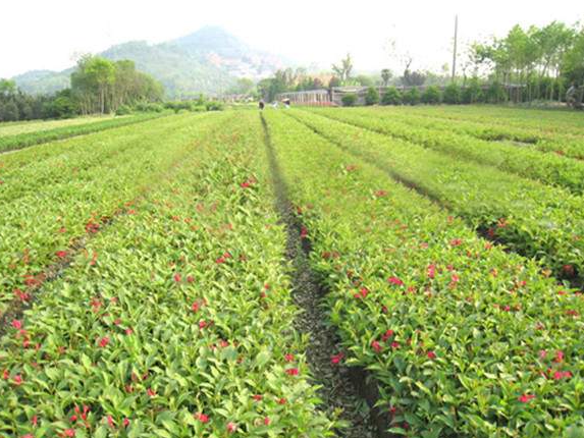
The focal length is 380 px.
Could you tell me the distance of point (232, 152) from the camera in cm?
1290

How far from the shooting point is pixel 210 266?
469 cm

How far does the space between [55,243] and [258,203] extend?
11.7 feet

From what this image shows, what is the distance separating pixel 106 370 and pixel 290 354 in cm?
147

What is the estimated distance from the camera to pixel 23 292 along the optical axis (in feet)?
17.2

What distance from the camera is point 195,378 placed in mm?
2879

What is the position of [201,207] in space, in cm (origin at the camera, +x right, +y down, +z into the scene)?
(-166, -22, 699)

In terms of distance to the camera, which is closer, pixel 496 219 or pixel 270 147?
pixel 496 219

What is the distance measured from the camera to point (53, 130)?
3109 cm

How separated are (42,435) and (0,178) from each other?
37.1 ft

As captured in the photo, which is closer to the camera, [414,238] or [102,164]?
[414,238]

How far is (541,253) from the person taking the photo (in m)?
5.58

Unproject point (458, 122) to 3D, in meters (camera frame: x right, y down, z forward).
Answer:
(11.04, -6.40, 25.20)

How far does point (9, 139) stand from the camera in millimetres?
25313

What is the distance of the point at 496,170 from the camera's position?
1127 centimetres

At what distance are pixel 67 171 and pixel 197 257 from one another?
8807 millimetres

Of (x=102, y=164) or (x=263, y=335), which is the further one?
(x=102, y=164)

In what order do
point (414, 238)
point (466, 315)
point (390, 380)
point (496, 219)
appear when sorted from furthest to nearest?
point (496, 219)
point (414, 238)
point (466, 315)
point (390, 380)

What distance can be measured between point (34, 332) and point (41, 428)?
132cm

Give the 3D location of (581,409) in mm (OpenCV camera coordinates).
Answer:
(1942, 1282, 2552)

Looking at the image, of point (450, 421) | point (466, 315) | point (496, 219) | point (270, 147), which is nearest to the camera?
point (450, 421)

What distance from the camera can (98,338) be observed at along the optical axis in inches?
127

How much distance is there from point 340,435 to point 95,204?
22.9 feet
